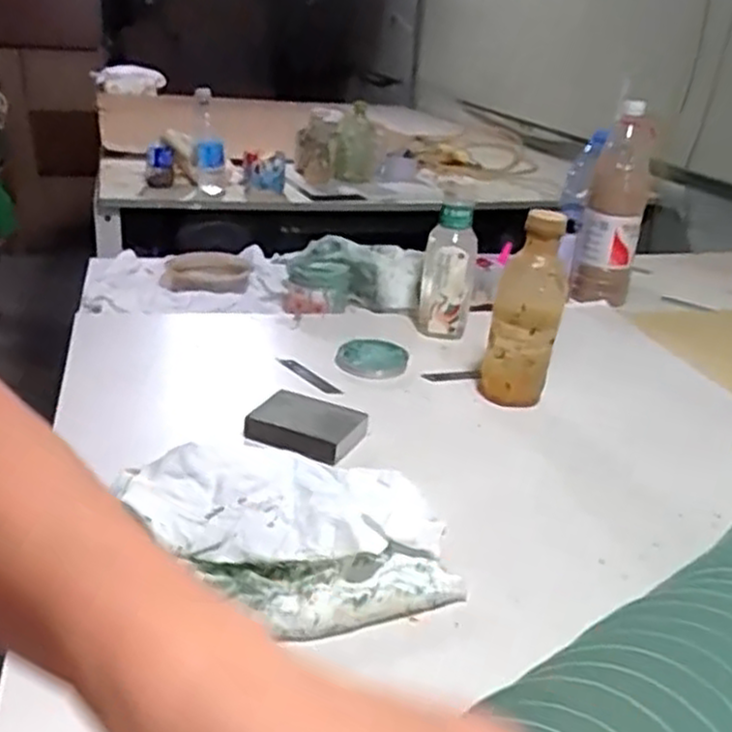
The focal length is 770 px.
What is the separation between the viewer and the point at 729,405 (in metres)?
0.837

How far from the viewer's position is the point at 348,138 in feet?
5.973

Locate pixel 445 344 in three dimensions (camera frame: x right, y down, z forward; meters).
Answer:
(0.099, -0.027, 0.964)

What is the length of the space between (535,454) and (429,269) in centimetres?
31.6

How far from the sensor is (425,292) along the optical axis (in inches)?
39.47

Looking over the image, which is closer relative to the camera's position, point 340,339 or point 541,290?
point 541,290

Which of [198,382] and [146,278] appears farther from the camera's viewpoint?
[146,278]

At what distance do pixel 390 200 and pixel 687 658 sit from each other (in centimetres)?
151.3

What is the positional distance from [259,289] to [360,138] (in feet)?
2.667

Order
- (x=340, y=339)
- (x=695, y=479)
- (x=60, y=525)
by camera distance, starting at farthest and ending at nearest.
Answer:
(x=340, y=339) → (x=695, y=479) → (x=60, y=525)

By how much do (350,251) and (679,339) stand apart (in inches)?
18.33

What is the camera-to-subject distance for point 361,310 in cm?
107.4

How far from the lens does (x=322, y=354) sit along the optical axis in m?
0.904

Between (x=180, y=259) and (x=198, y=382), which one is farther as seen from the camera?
(x=180, y=259)

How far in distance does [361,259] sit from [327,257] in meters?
0.051

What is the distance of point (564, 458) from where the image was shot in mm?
745

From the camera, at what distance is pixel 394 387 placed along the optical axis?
0.842 metres

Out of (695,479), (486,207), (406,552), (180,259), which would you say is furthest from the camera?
(486,207)

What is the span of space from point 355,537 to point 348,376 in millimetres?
328

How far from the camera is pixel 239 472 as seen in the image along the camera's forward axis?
22.80 inches

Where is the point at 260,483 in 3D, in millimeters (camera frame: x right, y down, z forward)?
(-79, 88, 579)

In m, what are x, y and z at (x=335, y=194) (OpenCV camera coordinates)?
(-0.070, -0.384, 1.729)

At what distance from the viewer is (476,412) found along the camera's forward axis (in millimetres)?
821
